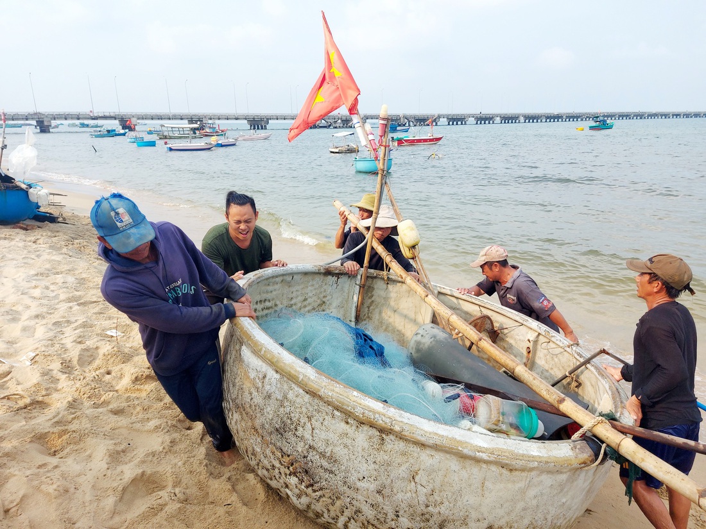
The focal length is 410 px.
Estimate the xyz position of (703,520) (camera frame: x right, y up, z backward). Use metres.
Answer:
(2.39, -1.75, -2.81)

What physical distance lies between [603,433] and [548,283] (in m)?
6.90

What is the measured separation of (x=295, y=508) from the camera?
7.80 ft

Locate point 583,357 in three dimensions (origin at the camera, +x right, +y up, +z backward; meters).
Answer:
(1.53, -0.62, -2.73)

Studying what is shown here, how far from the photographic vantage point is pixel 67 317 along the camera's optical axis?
4.30 meters

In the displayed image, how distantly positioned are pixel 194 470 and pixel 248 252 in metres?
1.70

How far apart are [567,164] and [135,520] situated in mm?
29355

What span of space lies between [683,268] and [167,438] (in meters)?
3.34

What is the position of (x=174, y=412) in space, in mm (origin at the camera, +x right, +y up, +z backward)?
(-1342, -1117, -3109)

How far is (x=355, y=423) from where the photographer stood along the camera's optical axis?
178cm

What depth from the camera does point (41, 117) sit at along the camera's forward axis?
7825 cm

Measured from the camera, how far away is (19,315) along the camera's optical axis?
13.7 feet

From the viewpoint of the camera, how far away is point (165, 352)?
235cm

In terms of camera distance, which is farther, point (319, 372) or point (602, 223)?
point (602, 223)

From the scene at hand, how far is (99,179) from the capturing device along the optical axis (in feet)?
72.5

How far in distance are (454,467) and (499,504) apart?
0.84 ft

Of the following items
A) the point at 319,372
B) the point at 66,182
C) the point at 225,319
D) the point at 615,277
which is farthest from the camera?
the point at 66,182

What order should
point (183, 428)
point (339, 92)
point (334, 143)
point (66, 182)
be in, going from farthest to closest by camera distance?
point (334, 143) > point (66, 182) > point (339, 92) > point (183, 428)

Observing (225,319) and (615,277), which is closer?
(225,319)

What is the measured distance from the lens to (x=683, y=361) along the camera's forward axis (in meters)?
2.23

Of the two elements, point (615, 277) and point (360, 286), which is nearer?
point (360, 286)

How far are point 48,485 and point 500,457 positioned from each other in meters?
2.27

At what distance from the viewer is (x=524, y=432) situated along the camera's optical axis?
2.24m
